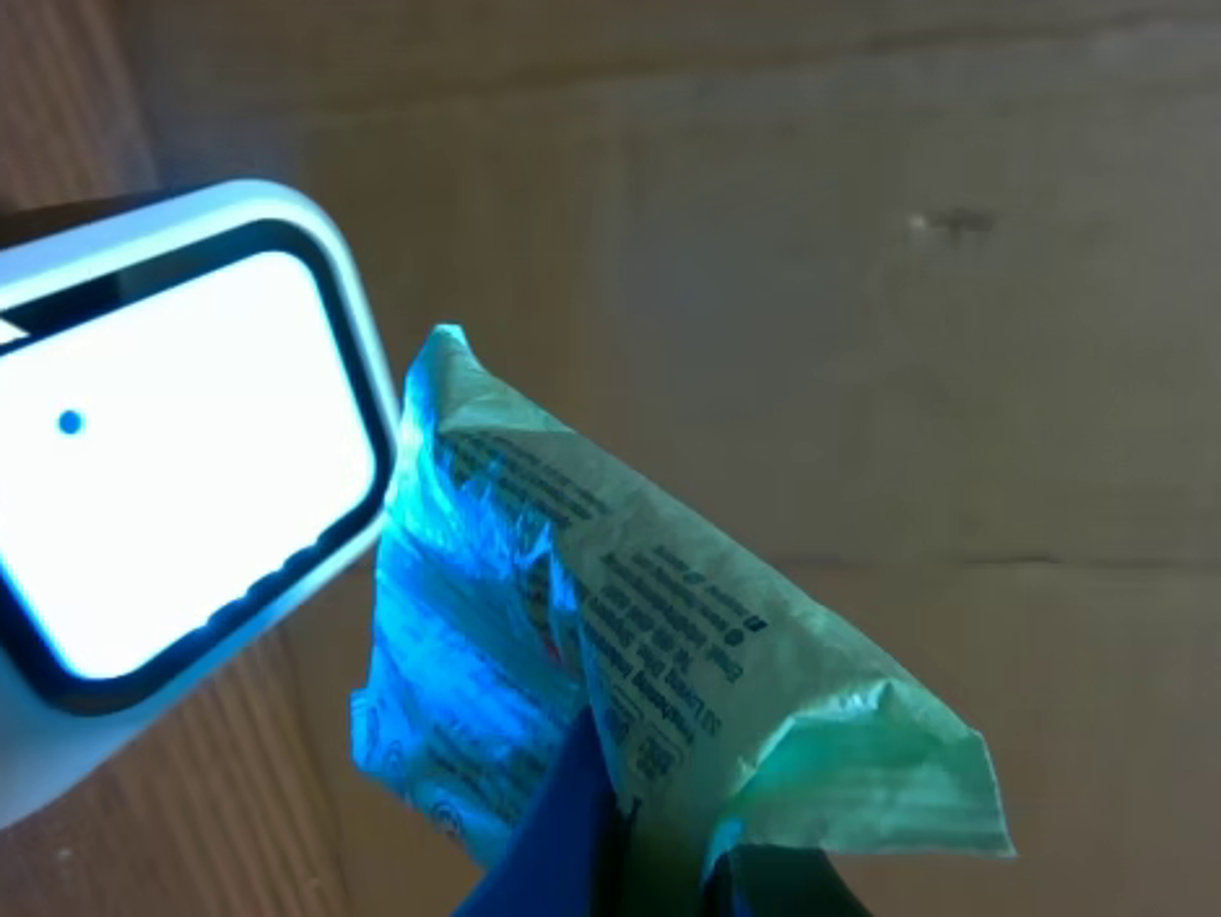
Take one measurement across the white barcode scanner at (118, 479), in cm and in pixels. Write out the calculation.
True size ≈ 9.7 cm
Opposite edges: (118, 206), (118, 746)
Apparent size = 746 - 206 = 540 px
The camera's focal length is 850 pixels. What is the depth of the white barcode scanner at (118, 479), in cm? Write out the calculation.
Depth = focal length * true size / apparent size = 850 * 9.7 / 540 = 15.3 cm
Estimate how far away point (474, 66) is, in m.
0.24
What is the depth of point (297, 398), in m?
0.18
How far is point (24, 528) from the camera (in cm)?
13.5
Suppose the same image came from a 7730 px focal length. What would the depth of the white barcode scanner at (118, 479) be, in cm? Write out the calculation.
Depth = focal length * true size / apparent size = 7730 * 9.7 / 540 = 138.9 cm
